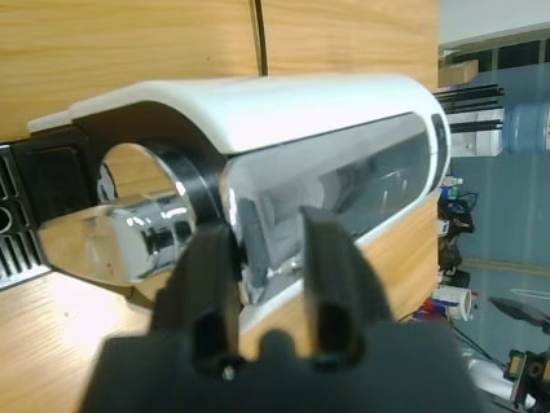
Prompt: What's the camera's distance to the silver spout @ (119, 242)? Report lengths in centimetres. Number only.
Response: 12.6

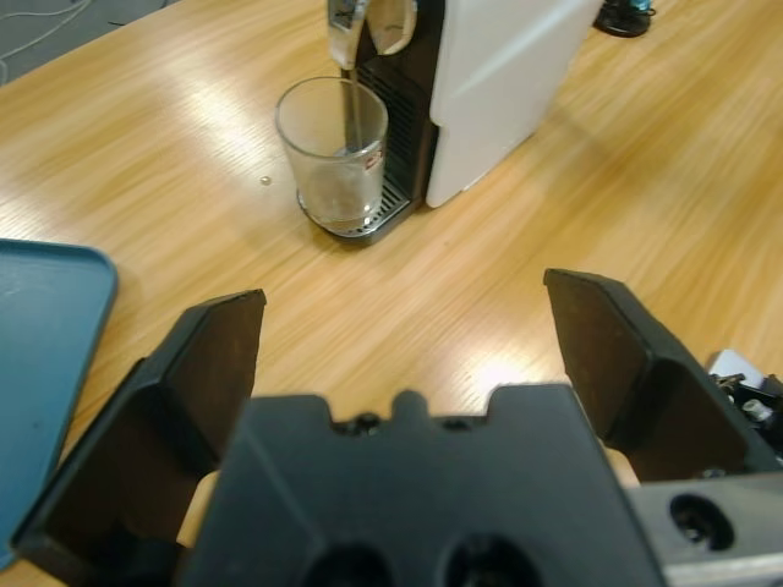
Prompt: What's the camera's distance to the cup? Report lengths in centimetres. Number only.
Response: 27.9

